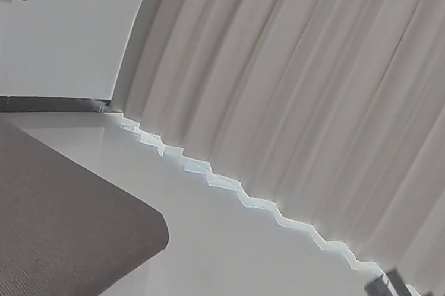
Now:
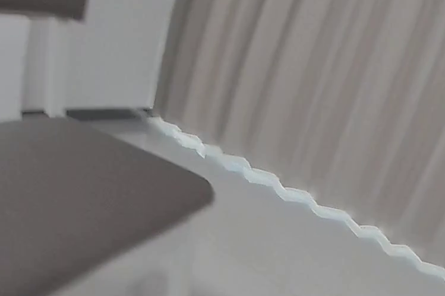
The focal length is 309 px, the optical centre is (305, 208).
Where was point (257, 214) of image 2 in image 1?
[218, 225]
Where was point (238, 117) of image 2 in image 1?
[203, 118]
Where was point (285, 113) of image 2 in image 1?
[253, 117]
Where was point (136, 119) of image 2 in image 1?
[94, 112]
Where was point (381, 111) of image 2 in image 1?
[354, 122]
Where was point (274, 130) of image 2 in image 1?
[241, 134]
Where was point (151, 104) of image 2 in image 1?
[112, 96]
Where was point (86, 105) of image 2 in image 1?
[40, 93]
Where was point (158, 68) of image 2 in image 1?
[122, 60]
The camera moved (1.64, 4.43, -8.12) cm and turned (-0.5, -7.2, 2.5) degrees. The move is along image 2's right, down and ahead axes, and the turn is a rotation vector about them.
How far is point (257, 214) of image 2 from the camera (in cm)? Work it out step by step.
Same point in image 1: (218, 225)
Lens distortion: small
Corrected for the turn = (218, 225) rotated by (0.5, 7.2, -2.5) degrees = (259, 225)
Shift in y = 225 − 214 = 11 px
Pixels from centre = 225 − 208 = 17 px
Depth = (focal length × move down − pixels from centre × move ahead) ÷ shift = (309 × 4.43 − 17 × (-8.12)) ÷ 11 = (1368.87 − (-138.04)) ÷ 11 = 1506.91 ÷ 11 = 137.0 cm
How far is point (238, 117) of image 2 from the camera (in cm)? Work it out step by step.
Same point in image 1: (203, 118)
Lens distortion: too large to triangulate
Depth ≈ 169.4 cm
